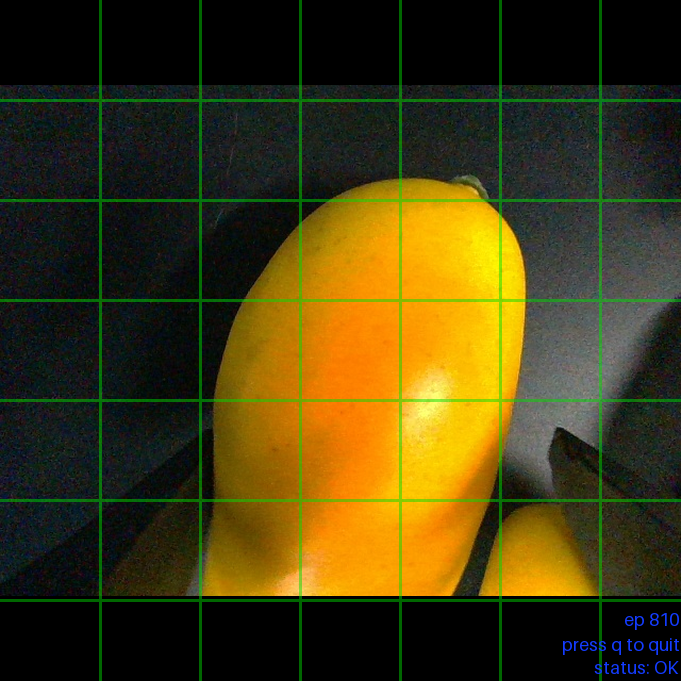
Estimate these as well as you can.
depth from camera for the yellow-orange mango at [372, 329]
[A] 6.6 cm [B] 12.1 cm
[A] 6.6 cm
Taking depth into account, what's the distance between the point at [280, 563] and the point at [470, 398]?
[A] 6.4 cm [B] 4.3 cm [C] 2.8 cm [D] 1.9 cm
[B] 4.3 cm
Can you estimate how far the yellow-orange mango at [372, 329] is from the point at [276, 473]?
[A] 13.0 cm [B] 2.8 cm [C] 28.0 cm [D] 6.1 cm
[B] 2.8 cm
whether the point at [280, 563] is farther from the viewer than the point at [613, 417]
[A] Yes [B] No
[B] No
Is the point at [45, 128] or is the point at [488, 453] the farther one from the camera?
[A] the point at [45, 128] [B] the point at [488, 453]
[A] the point at [45, 128]
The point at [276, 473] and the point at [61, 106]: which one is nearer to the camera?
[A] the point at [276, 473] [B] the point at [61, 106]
[A] the point at [276, 473]
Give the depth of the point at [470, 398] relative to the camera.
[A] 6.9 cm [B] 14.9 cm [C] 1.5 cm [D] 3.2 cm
[A] 6.9 cm
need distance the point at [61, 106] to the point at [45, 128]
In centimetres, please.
0.7 cm
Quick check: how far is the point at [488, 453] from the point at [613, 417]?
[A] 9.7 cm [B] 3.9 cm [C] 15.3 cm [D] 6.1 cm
[D] 6.1 cm
